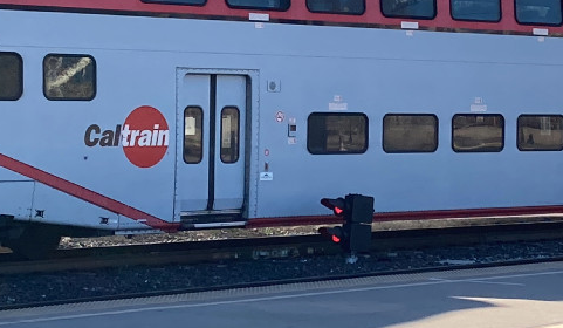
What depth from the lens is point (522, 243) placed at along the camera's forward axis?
18.3 metres

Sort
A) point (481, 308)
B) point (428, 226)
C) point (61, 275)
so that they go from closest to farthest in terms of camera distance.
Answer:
point (481, 308)
point (61, 275)
point (428, 226)

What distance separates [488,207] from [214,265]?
15.4 feet

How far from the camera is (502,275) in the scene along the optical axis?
1412 cm

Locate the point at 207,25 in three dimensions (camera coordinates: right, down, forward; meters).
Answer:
(-0.92, -1.73, 15.31)

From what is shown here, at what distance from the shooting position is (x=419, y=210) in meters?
17.2

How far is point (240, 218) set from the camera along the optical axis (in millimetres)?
15724

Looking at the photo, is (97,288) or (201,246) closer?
(97,288)

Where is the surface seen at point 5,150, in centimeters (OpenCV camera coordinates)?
(-310, -15, 1393)

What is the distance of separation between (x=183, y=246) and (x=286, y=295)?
4034 mm

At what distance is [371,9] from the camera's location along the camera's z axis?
1656cm

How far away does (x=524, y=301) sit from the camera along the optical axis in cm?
1222

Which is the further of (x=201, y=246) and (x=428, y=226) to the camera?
(x=428, y=226)

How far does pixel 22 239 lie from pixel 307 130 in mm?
3872

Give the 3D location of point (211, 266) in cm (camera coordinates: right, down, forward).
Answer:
(-86, 125, 1519)

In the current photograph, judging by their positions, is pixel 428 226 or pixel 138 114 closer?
pixel 138 114

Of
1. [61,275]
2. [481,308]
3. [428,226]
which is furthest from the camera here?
[428,226]

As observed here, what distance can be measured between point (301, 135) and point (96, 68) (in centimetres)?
295

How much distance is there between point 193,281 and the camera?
14.2m

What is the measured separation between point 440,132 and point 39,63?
19.5ft

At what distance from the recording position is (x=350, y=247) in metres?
15.4

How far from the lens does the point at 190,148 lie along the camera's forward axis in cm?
1535

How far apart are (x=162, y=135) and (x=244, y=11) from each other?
6.30ft
